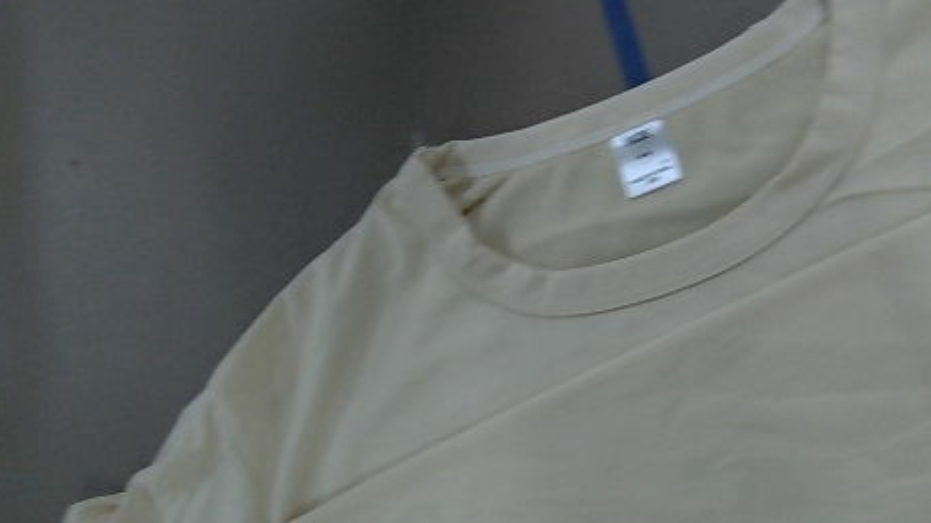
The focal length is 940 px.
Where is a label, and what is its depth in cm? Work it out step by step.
Position in the image: (645, 157)
Endpoints: (632, 130), (656, 187)
Apparent span = √((656 - 632)² + (187 - 130)²) = 62 px
Actual span ≈ 2.4 cm
Distance = focal length · actual span / apparent span = 940 · 2.4 / 62 = 36.4 cm
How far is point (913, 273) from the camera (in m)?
0.315
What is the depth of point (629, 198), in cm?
35.8
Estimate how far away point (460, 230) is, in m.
0.380
